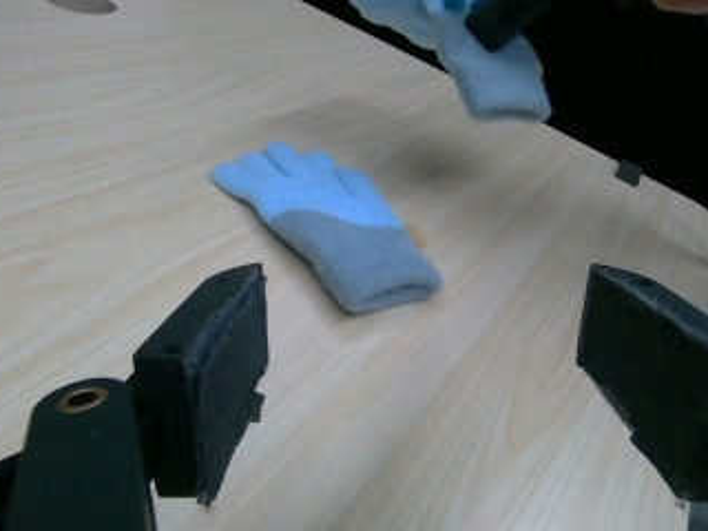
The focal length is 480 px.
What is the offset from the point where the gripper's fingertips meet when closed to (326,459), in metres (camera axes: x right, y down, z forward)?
(-0.026, 0.058, 0.051)

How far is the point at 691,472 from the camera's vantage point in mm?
69

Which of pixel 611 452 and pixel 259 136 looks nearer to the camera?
pixel 611 452

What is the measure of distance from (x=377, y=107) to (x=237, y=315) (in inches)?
13.33

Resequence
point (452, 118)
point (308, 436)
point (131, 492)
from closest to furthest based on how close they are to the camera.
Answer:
point (131, 492), point (308, 436), point (452, 118)

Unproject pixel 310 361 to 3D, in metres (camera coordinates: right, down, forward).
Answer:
(-0.017, 0.038, 0.193)

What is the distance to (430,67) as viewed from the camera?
0.50 metres

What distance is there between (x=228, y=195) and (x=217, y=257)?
49 millimetres

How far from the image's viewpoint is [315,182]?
0.27 metres

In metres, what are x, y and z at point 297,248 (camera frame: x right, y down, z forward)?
(-0.026, -0.008, 0.226)

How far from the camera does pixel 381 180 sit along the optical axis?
307mm

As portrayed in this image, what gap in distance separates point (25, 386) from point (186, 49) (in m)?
0.30

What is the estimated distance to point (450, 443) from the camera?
0.585 ft

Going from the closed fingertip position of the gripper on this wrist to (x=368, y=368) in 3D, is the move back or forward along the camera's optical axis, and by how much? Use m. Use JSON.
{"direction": "forward", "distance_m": 0.084}

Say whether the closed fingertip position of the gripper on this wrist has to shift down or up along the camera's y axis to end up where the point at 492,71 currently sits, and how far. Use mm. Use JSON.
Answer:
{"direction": "up", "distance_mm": 111}

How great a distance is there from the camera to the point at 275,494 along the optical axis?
0.499 ft

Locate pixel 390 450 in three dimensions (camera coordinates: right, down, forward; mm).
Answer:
(13, 66, 171)

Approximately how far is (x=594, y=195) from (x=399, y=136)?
161mm

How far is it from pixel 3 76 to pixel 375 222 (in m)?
0.24

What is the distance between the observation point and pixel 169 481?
0.237 feet

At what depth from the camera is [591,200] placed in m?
0.36

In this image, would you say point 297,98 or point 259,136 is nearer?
point 259,136

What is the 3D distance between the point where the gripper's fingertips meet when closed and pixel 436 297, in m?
0.13

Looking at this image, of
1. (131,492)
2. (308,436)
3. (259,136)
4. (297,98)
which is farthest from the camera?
(297,98)

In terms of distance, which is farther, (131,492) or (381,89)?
(381,89)

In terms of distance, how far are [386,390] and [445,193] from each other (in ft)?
0.54

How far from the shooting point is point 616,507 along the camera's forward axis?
0.567ft
